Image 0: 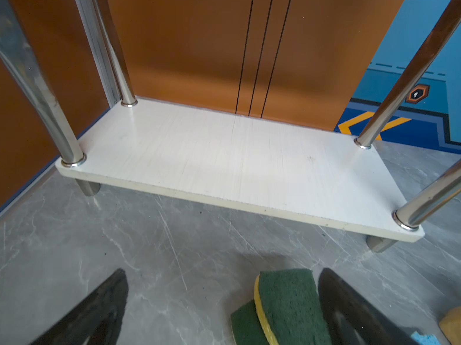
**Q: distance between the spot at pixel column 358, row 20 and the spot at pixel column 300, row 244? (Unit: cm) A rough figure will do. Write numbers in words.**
Forty-two centimetres.

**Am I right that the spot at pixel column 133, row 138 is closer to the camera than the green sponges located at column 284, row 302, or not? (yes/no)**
No.

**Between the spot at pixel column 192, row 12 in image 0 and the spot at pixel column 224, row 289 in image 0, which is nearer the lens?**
The spot at pixel column 224, row 289 in image 0.

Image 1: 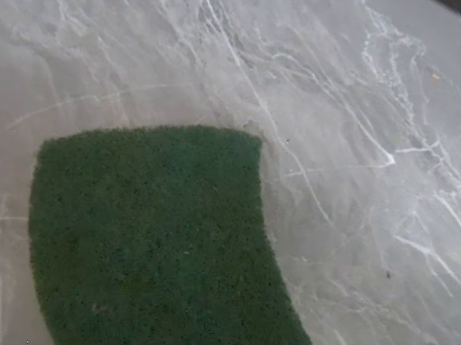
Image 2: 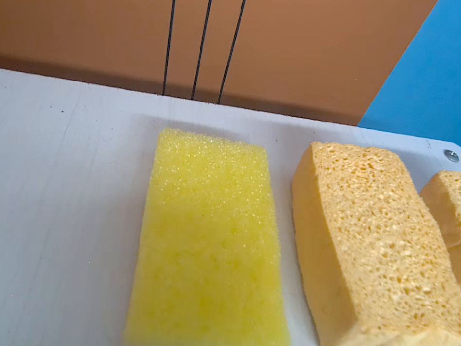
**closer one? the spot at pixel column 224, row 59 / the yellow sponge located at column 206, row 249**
The yellow sponge located at column 206, row 249.

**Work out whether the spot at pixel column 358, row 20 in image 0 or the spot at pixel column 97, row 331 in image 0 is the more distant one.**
The spot at pixel column 358, row 20 in image 0.

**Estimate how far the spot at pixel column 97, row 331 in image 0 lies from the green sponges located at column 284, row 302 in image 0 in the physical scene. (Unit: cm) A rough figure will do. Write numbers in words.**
Eighteen centimetres.

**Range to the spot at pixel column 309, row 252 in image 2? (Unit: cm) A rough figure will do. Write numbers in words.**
Seventeen centimetres.

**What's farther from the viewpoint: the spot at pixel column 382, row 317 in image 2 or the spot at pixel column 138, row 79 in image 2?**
The spot at pixel column 138, row 79 in image 2.

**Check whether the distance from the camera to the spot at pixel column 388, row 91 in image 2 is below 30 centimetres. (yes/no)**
No.

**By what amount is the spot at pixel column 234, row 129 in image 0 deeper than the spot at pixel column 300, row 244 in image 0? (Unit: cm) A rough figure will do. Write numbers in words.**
Six centimetres.

